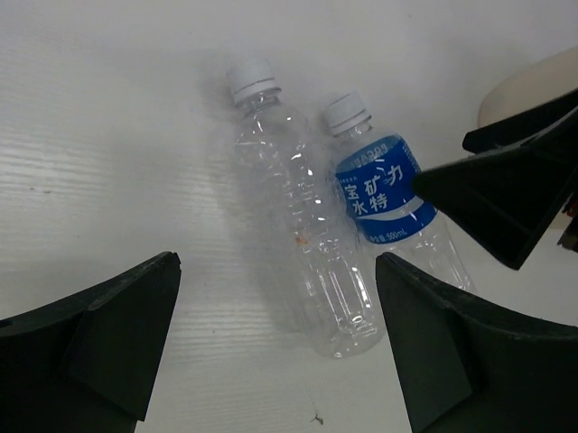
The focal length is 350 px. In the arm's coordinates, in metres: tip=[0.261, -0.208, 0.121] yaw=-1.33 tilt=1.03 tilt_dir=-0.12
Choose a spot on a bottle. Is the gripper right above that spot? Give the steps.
Bottle: pixel (290, 196)
Going straight down, the gripper lands at: (203, 251)
Offset right in the image ≈ 0.068 m
Offset up in the image ≈ 0.042 m
Image right, in the arm's axes = (cos(yaw), sin(yaw)) = (cos(-1.33), sin(-1.33)) = (0.238, -0.971)
Image up, in the arm's axes = (-sin(yaw), cos(yaw)) = (0.971, 0.238)
Move = offset right × image right + offset up × image up = 0.068 × (0.238, -0.971) + 0.042 × (0.971, 0.238) = (0.057, -0.056) m
New position = tip + move = (0.261, -0.208) + (0.057, -0.056) = (0.318, -0.264) m
Length of the move = √(0.057² + (-0.056)²) = 0.080 m
Lined up (within 0.02 m)? 0.080 ≥ 0.02, so no
